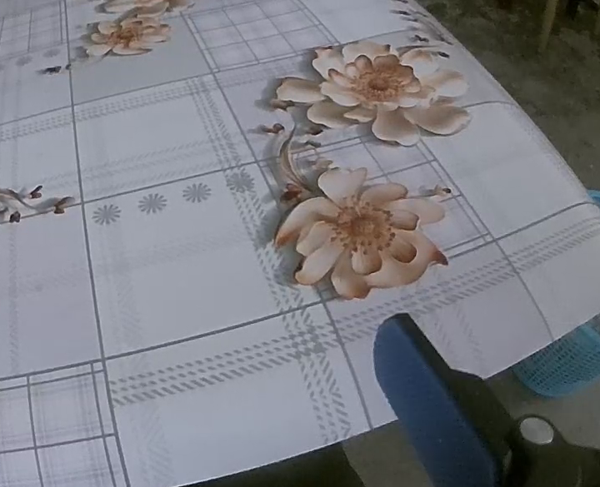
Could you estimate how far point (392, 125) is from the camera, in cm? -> 31.2 centimeters
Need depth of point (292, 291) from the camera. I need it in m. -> 0.237 meters
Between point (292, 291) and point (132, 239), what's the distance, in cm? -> 8.5 centimeters
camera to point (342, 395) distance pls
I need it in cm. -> 20.9 centimeters
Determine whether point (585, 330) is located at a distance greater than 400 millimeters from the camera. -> yes
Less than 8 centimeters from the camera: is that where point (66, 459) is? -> no
